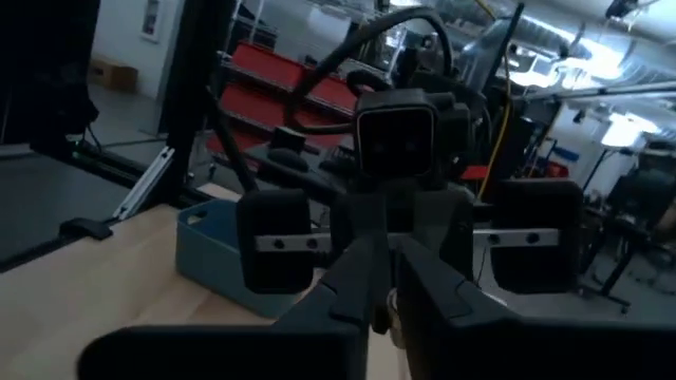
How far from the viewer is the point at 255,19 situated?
3684mm

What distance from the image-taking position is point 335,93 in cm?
265.0

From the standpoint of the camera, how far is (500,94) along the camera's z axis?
1134 mm

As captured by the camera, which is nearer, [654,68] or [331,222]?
[331,222]

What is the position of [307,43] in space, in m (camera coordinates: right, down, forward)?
(-0.366, -1.641, 3.816)

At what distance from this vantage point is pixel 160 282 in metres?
0.448

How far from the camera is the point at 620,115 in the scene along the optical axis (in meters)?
4.428

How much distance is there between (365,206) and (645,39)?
5.273 meters

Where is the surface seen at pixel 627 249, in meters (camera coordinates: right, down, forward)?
(3.230, 0.658, 3.829)

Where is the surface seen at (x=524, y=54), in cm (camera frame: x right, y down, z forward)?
(236.3, -176.3, 439.1)

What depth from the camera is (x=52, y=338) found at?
324mm

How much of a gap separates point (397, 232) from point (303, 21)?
407.7cm

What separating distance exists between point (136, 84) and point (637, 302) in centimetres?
650.2

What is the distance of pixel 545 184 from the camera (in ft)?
0.588

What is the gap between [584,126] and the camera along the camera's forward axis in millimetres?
4531

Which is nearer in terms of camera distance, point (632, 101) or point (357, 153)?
point (357, 153)

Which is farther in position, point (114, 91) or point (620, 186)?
point (114, 91)

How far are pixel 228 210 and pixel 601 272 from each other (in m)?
4.765

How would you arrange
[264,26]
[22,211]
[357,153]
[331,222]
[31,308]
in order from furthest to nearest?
1. [264,26]
2. [22,211]
3. [31,308]
4. [357,153]
5. [331,222]

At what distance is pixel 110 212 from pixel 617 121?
563.0 cm

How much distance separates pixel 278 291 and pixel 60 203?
0.512 metres

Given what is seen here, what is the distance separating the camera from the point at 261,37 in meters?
3.766

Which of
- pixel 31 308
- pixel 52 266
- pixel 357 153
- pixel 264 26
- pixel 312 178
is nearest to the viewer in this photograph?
pixel 357 153
